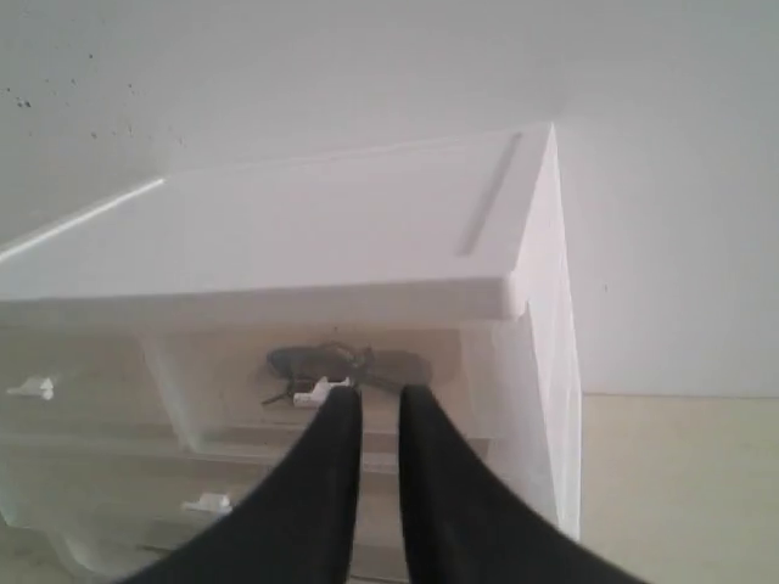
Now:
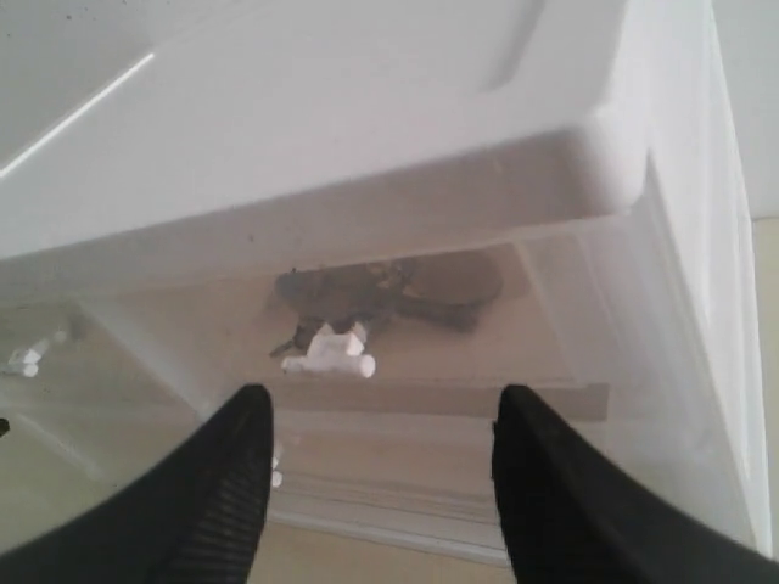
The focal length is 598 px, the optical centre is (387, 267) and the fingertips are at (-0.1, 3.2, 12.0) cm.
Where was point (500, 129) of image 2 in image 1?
[468, 273]
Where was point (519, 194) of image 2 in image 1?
[472, 301]
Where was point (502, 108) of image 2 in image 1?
[466, 265]
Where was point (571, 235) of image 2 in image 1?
[489, 328]
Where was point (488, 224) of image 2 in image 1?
[454, 313]
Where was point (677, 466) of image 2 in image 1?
[522, 481]
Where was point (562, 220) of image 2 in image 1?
[488, 319]
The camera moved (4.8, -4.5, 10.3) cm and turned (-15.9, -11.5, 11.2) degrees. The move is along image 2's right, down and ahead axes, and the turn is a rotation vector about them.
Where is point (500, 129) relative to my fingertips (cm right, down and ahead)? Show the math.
In image 1: (468, 273)
Lens distortion: small
Without the rotation = (468, 273) rotated by (15.9, 11.5, -11.2) degrees = (584, 69)
Shift in x = 584 − 500 = 84 px
Pixels from centre = 584 − 387 = 197 px
Depth = (focal length × move right − pixels from centre × move ahead) / shift = (598 × 4.8 − 197 × 10.3) / 84 = (2870.4 − 2029.1) / 84 = 841.3 / 84 = 10.0 cm
Right of the camera = (x − centre x) × depth / focal length = (500 − 387) × 10.0 / 598 = 1.9 cm
Down from the camera = (y − centre y) × depth / focal length = (129 − 267) × 10.0 / 598 = -2.3 cm
Offset = (right, down, depth) − fingertips = (1.9, -2.3, 10.0) − (-0.1, 3.2, 12.0) = (2.0, -5.5, -2.0) cm
If I closed now, would that point be between the fingertips? no
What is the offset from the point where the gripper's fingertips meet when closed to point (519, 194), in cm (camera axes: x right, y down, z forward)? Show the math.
In image 1: (472, 301)
Lens distortion: small
Without the rotation = (472, 301) rotated by (15.9, 11.5, -11.2) degrees = (593, 99)
Shift in y = 99 − 194 = -95 px
Pixels from centre = 99 − 267 = -168 px
Depth = (focal length × move down − pixels from centre × move ahead) / shift = (598 × (-4.5) − (-168) × 10.3) / (-95) = (-2691 − (-1730.4)) / (-95) = -960.6 / (-95) = 10.1 cm
Right of the camera = (x − centre x) × depth / focal length = (519 − 387) × 10.1 / 598 = 2.2 cm
Down from the camera = (y − centre y) × depth / focal length = (194 − 267) × 10.1 / 598 = -1.2 cm
Offset = (right, down, depth) − fingertips = (2.2, -1.2, 10.1) − (-0.1, 3.2, 12.0) = (2.3, -4.4, -1.9) cm
If I closed now, would that point be between the fingertips? no
